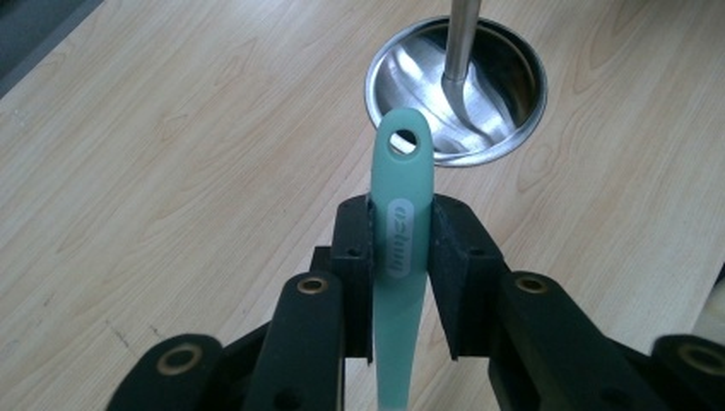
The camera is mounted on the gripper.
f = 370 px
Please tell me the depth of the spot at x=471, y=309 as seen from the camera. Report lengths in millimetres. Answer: The spot at x=471, y=309 sits about 79 millimetres away.
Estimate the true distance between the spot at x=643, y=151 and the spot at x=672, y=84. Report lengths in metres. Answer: That's roughly 0.064 metres.
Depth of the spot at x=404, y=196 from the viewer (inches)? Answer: 3.8 inches from the camera.
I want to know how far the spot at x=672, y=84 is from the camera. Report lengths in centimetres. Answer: That's 28.5 centimetres.
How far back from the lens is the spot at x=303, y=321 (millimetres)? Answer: Around 62 millimetres.
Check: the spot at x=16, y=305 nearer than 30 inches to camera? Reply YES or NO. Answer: YES
